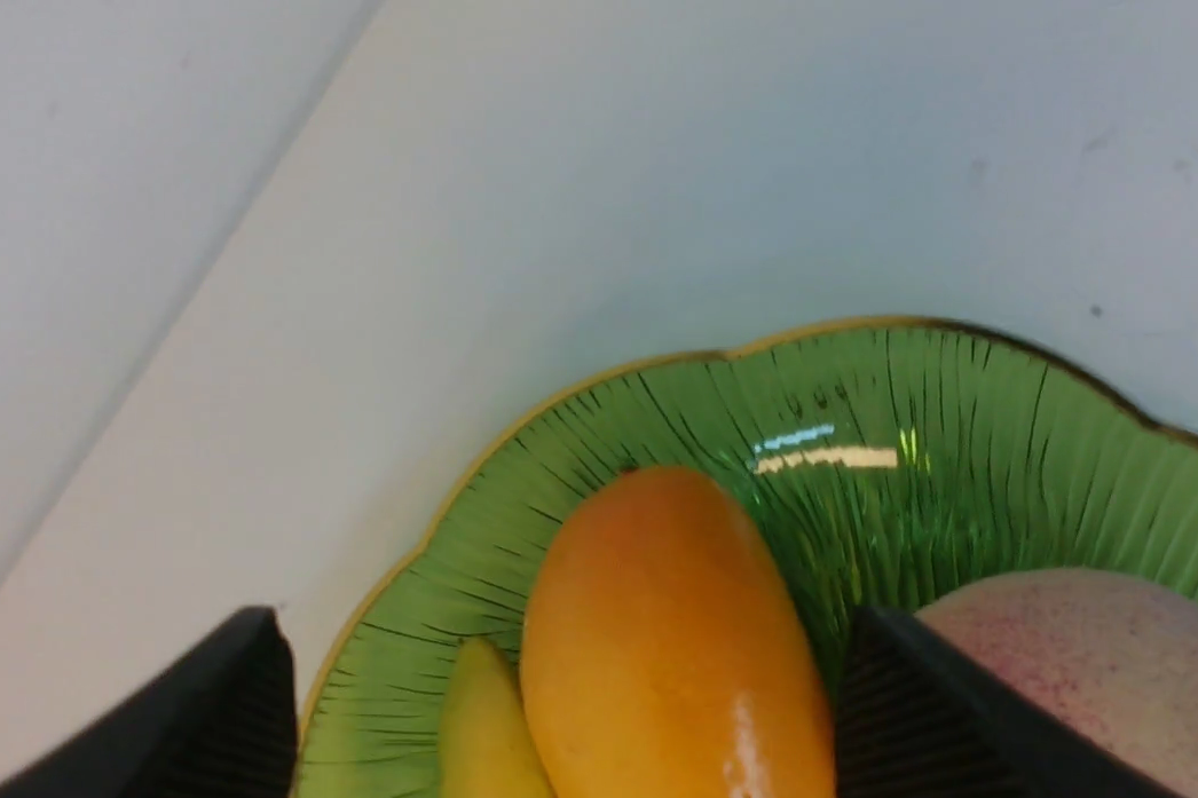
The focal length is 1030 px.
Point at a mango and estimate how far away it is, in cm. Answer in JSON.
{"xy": [667, 654], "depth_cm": 20.9}
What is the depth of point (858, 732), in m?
0.110
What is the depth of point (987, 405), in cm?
23.5
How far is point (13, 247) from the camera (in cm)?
27.8
